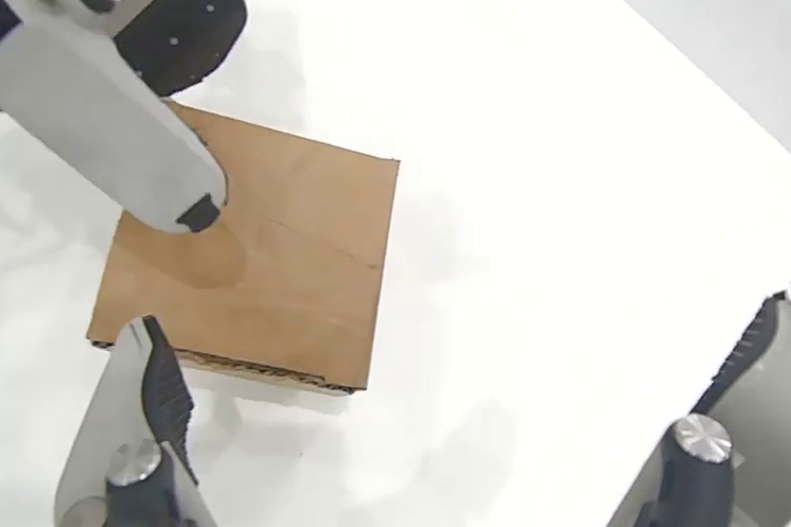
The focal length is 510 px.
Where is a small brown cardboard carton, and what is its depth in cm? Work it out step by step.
Location: (274, 293)
Edges: (119, 220), (381, 278)
Span in the image = √((381 − 119)² + (278 − 220)²) = 268 px
Real span ≈ 8.0 cm
Depth = focal length × real span / span in the image = 510 × 8.0 / 268 = 15.2 cm
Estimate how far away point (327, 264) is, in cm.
16.4
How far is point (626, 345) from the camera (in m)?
0.27
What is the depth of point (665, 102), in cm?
31.4
